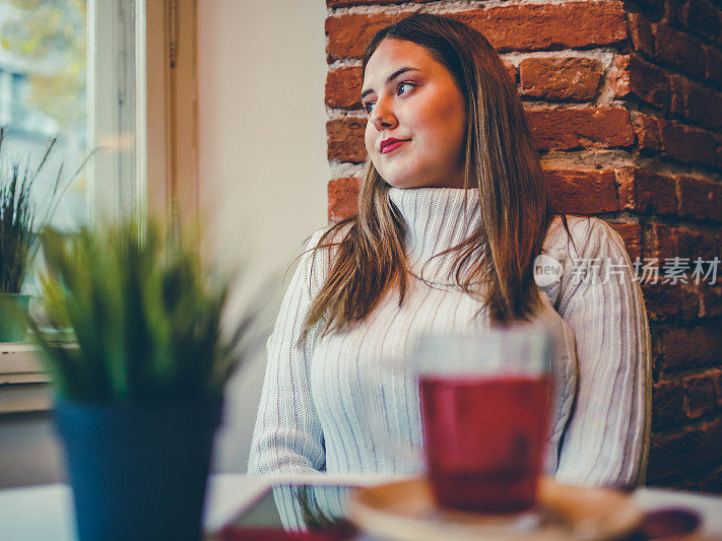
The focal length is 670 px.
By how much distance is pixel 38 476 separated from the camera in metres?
1.33

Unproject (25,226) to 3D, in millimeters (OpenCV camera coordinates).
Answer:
(-686, -89, 1368)

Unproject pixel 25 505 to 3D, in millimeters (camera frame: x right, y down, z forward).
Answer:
(-288, 202, 574)

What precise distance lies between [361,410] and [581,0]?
0.86 meters

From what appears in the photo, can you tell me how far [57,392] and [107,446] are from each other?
0.05m

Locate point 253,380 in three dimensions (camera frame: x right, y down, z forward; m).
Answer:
(-0.24, 0.25, 1.50)

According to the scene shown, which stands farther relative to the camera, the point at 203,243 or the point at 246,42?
the point at 246,42

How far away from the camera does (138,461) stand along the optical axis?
1.28 ft

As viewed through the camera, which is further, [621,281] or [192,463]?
[621,281]

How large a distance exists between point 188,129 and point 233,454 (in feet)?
2.45

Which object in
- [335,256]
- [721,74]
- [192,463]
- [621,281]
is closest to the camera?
[192,463]

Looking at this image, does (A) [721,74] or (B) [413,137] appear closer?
(B) [413,137]

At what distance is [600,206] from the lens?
1.26 metres

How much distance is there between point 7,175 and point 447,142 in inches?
34.7

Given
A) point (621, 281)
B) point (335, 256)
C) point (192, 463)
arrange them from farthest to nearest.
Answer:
point (335, 256) > point (621, 281) > point (192, 463)

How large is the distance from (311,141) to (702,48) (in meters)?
0.88

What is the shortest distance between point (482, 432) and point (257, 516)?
211 millimetres

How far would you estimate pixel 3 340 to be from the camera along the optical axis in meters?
1.33

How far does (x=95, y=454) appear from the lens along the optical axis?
1.28ft

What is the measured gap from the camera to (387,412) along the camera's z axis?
1013mm

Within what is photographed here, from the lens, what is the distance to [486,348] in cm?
38

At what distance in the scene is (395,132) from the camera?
1203 mm

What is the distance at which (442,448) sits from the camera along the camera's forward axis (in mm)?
399
